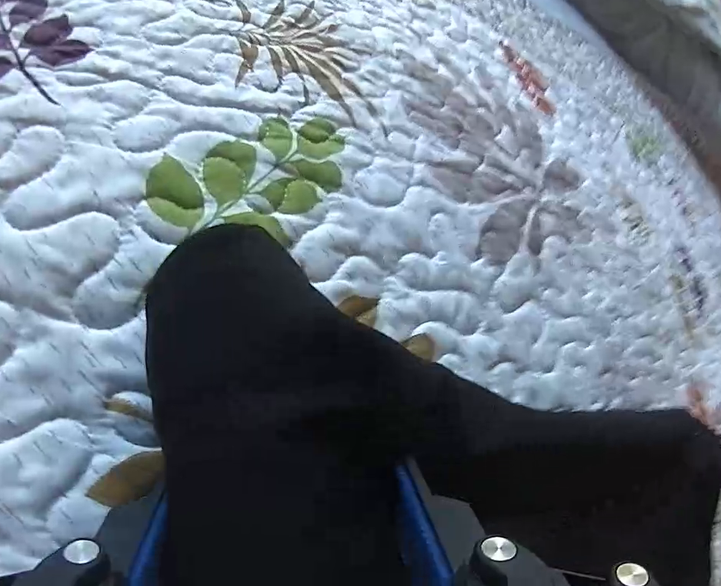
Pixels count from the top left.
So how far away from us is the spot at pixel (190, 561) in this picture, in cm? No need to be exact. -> ~9 centimetres
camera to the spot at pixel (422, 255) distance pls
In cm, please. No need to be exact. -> ~20 centimetres
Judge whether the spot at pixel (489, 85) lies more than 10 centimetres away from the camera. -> yes
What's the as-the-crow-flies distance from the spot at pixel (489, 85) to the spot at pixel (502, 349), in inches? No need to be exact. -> ~8 inches
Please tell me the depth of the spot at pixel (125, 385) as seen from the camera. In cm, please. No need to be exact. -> ~12 centimetres
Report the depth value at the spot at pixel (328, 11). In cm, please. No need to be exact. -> ~25 centimetres
